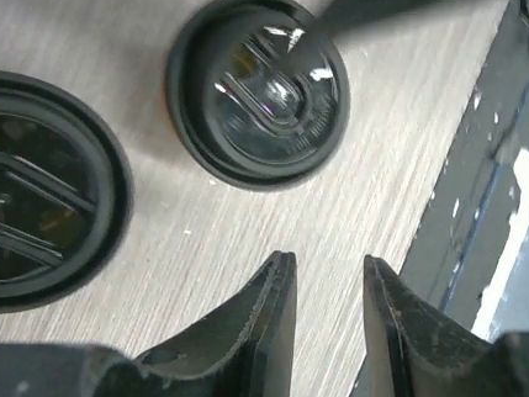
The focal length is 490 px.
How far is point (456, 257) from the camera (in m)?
0.430
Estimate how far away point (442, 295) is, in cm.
42.9
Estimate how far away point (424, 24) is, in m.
0.376
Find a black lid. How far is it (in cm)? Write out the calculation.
Pixel: (37, 183)
Edges: (37, 80), (37, 306)
Apparent size = 306 − 80 = 226 px
True size ≈ 8.5 cm
Depth = focal length × true size ÷ apparent size = 490 × 8.5 ÷ 226 = 18.4 cm
